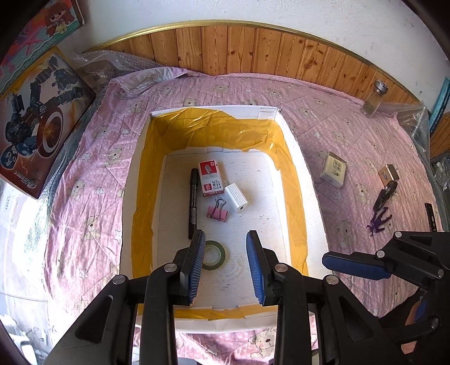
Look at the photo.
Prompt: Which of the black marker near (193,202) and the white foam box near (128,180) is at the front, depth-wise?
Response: I'd say the white foam box.

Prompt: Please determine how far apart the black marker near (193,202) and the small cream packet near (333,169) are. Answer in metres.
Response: Estimated: 0.305 meters.

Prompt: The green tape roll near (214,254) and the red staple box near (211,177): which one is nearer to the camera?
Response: The green tape roll, I think.

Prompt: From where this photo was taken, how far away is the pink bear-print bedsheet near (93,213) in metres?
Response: Approximately 0.290 meters.

